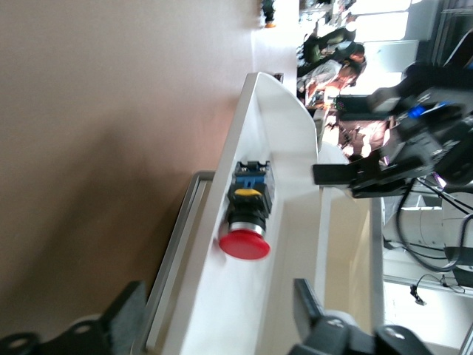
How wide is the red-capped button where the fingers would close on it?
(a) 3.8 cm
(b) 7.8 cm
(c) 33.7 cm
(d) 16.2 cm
(a) 3.8 cm
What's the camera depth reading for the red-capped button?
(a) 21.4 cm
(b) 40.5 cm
(a) 21.4 cm
